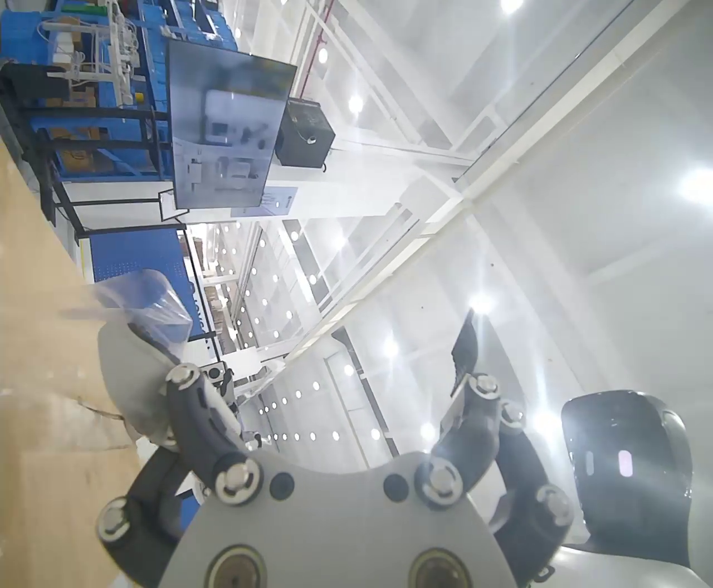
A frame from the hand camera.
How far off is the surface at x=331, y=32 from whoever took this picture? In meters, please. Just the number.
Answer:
4.03
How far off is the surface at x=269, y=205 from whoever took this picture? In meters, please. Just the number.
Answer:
3.69
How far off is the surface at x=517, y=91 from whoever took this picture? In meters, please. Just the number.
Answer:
3.33
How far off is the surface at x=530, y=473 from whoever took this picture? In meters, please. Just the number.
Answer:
0.07
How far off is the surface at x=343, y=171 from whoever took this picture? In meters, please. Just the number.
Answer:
3.86
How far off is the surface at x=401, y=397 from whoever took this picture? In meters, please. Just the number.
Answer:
4.98
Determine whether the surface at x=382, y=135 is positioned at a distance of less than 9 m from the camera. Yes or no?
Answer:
yes
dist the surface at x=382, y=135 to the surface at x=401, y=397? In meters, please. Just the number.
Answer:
4.58
